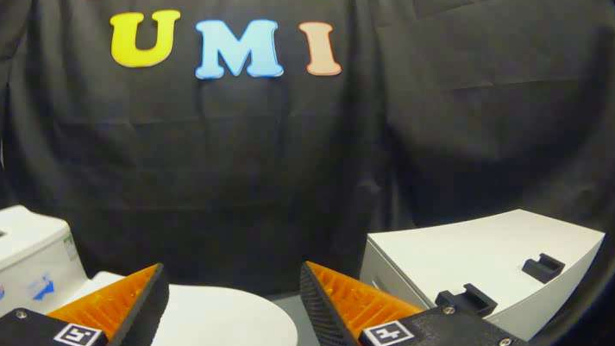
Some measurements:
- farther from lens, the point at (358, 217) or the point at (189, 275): point at (358, 217)
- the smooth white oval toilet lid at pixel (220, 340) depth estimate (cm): 36
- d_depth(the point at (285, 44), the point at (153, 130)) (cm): 15
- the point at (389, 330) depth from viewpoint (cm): 8
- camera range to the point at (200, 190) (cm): 101
